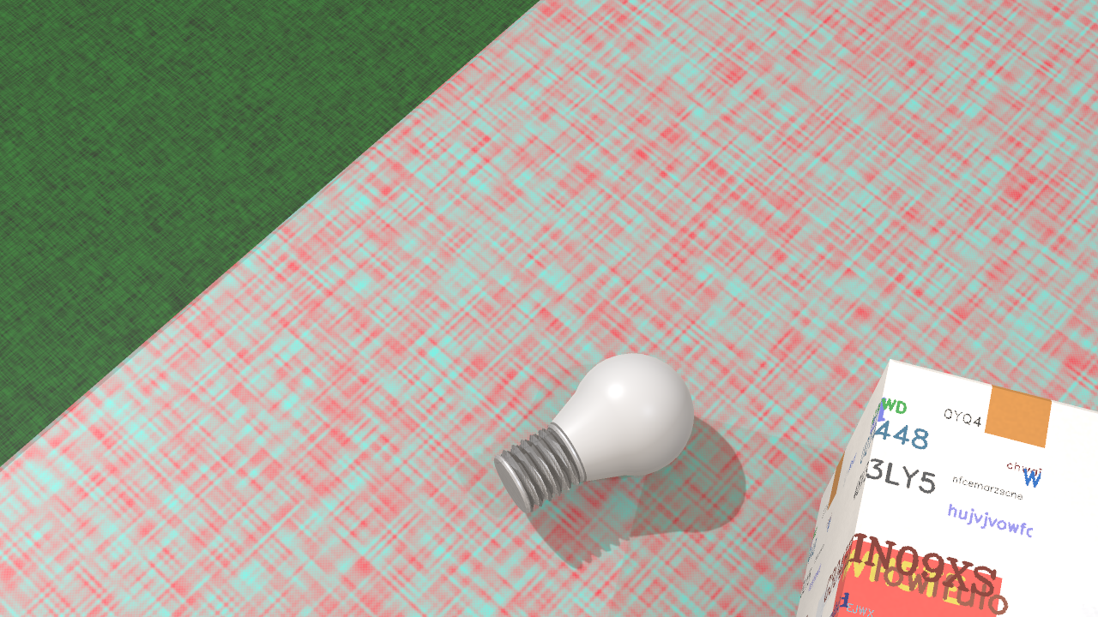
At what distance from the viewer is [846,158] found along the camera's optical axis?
1.234 feet

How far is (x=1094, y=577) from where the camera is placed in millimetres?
257

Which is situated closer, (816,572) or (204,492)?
(816,572)

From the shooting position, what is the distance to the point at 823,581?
0.289 metres

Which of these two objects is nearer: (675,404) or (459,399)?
(675,404)

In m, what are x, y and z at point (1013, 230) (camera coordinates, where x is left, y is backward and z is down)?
(-0.107, -0.368, -0.018)

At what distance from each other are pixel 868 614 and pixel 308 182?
109.8cm

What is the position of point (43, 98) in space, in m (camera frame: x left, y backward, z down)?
(0.425, -1.345, -0.176)

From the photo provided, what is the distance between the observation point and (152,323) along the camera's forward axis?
125.3cm

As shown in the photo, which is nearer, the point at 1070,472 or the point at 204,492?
the point at 1070,472

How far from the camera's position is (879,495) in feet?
0.863

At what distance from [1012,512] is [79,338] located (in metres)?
1.078

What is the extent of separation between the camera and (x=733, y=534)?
1.097 feet

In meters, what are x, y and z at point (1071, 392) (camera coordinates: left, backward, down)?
(-0.114, -0.350, 0.018)

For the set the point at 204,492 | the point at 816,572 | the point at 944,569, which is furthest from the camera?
the point at 204,492

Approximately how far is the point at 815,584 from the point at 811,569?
0.049ft

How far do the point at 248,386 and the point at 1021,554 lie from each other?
16.9 centimetres

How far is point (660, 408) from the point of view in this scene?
321mm

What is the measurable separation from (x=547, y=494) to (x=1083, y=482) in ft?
0.349

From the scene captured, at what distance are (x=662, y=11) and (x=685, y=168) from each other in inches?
1.79

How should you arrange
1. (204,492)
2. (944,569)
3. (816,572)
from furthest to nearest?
(204,492), (816,572), (944,569)

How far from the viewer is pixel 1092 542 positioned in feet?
0.852

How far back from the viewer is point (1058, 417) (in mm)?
270
